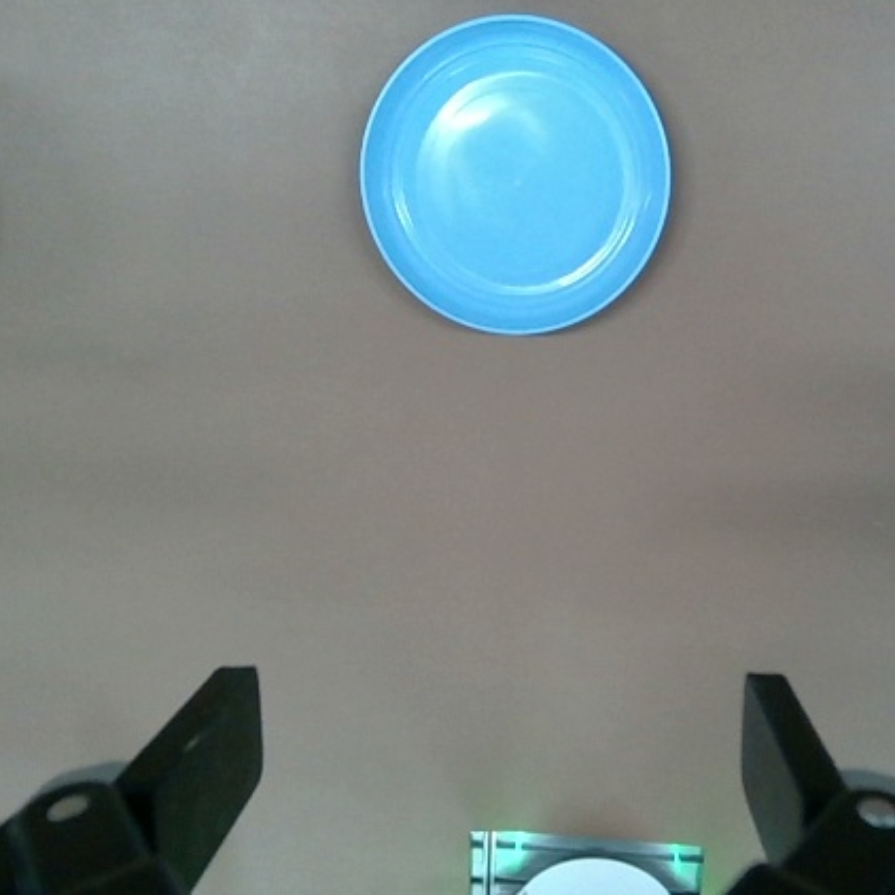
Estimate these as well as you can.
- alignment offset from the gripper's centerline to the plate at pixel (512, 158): Left 0.019 metres, up 0.166 metres.
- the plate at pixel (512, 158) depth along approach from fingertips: 0.391 metres.
